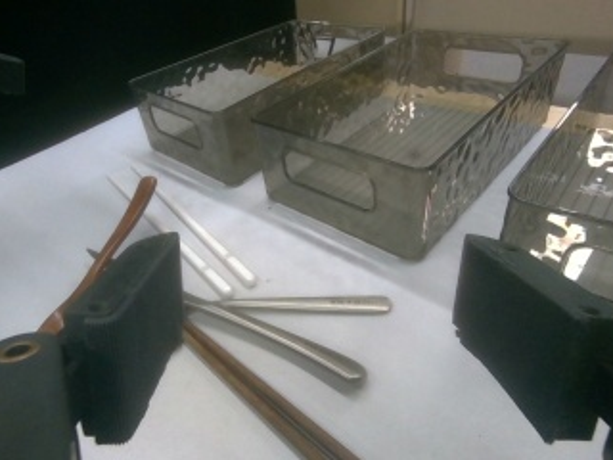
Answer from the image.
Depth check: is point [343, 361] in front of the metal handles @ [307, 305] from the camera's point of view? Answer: yes
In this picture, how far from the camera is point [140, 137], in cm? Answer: ~50.0 centimetres
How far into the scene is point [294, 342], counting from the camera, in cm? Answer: ~24.5 centimetres
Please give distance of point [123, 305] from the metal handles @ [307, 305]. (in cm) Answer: ~20.8 centimetres
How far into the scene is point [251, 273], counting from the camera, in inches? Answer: ~11.8 inches
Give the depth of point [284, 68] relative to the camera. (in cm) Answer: ~58.9 centimetres
